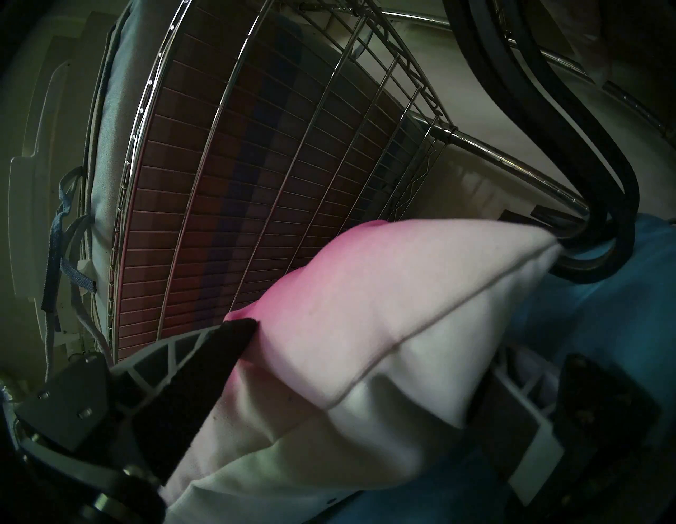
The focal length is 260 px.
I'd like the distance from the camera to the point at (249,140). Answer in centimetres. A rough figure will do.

23 cm

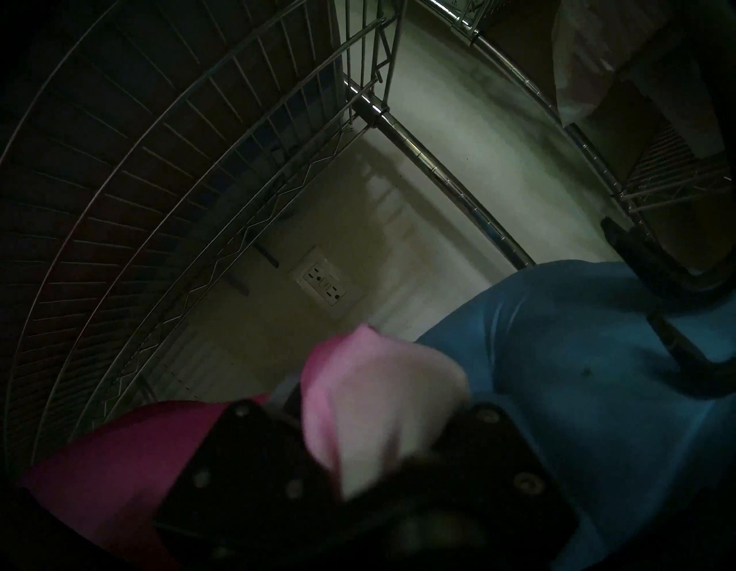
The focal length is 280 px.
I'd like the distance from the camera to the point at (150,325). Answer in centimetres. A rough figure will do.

35 cm

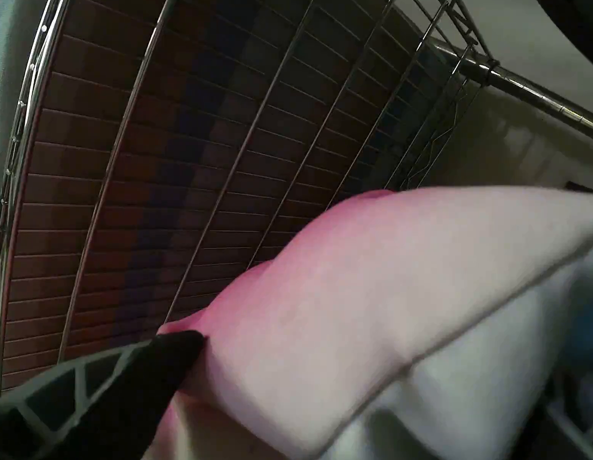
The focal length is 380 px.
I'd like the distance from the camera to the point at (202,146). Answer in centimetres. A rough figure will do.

27 cm

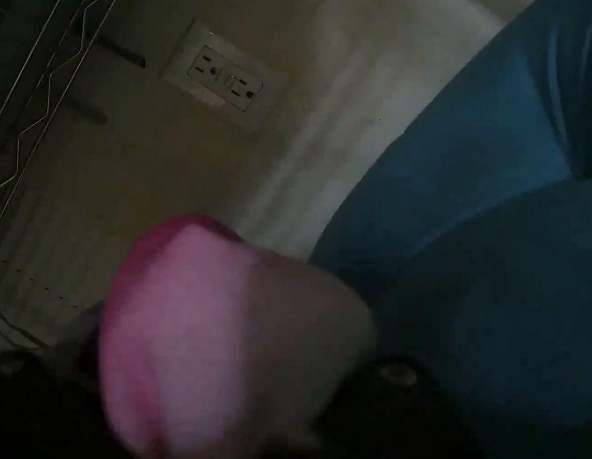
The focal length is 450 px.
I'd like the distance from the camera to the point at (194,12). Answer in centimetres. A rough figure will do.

39 cm

